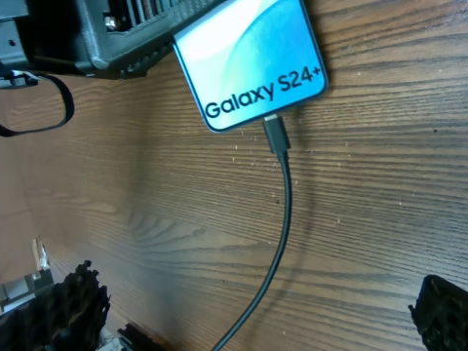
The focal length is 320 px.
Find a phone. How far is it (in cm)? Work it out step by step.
Position in the image: (248, 54)
Edge pixels: (188, 81), (312, 32)
Span in the image = sqrt((312 - 188)**2 + (81 - 32)**2) = 133 px
Physical span ~ 7.9 cm
Depth = focal length * physical span / span in the image = 320 * 7.9 / 133 = 19.0 cm
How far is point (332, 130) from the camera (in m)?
0.195
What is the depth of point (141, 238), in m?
0.398
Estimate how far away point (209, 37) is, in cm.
18.3
